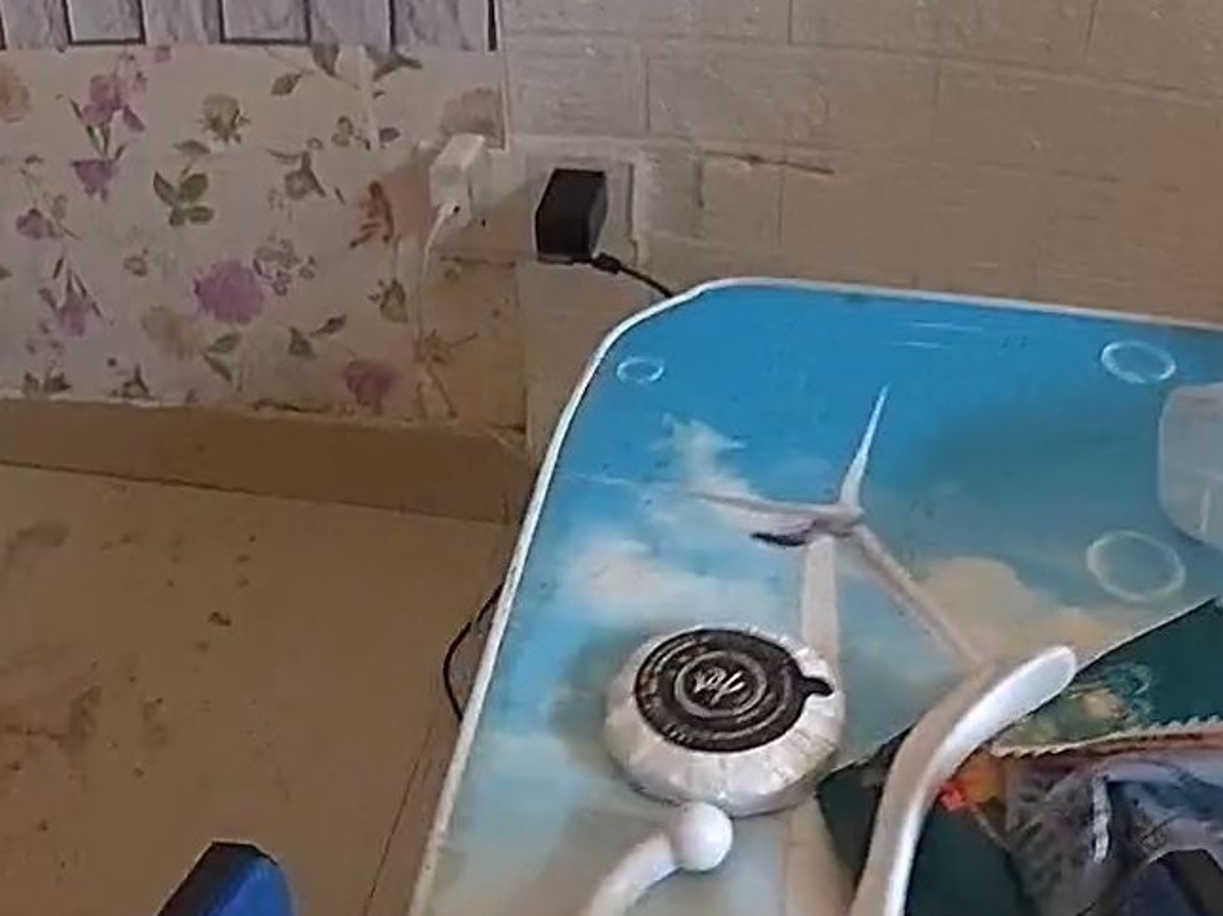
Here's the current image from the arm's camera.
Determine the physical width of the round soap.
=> 3.8 cm
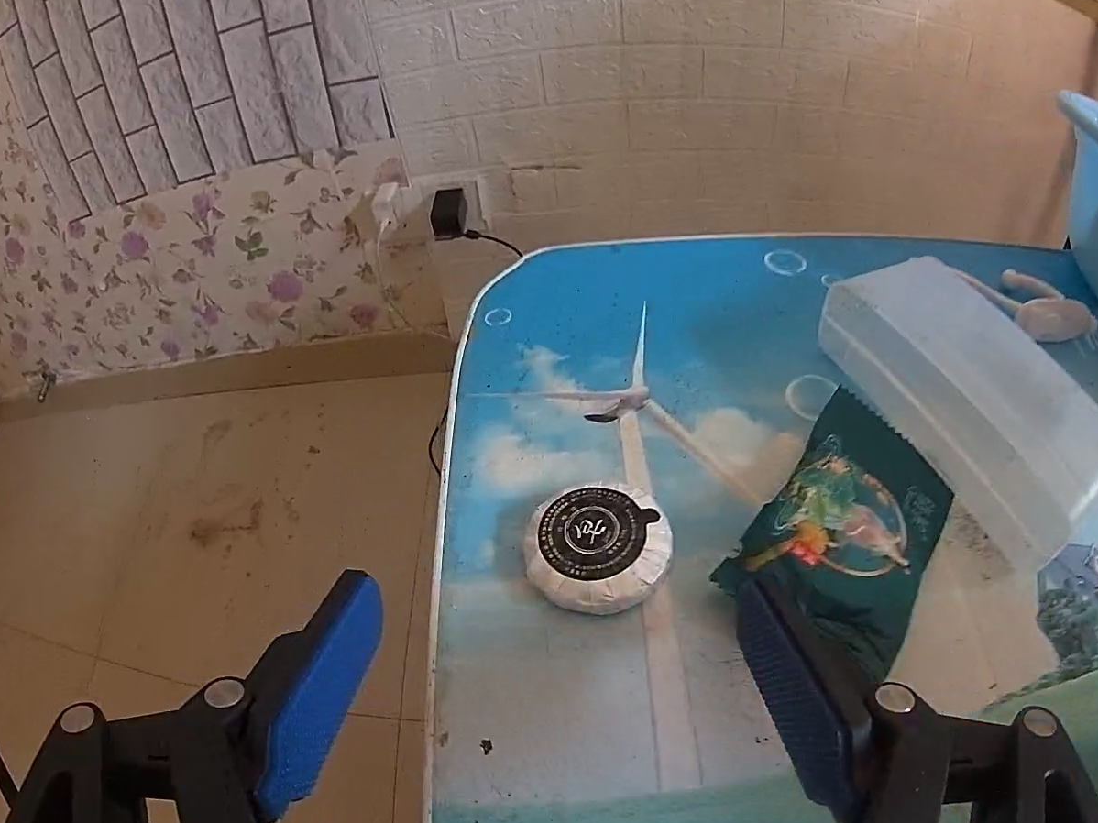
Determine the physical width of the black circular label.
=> 2.7 cm
